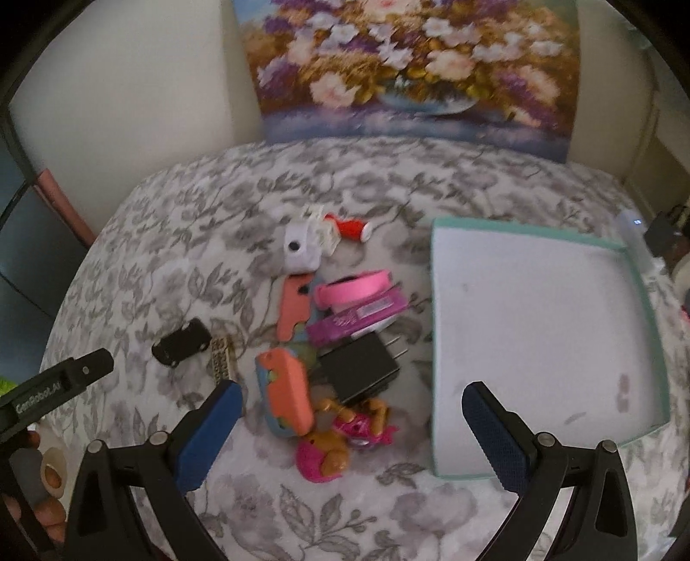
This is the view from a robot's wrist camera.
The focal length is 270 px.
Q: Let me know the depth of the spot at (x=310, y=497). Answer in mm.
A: about 170 mm
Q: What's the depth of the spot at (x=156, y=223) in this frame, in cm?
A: about 40.0 cm
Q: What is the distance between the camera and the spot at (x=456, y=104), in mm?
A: about 326 mm
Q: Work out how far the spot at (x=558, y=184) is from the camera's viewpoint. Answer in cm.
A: about 30.2 cm
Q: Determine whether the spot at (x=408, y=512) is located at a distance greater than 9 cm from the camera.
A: yep
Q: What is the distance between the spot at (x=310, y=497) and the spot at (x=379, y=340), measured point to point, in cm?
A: about 14.2 cm
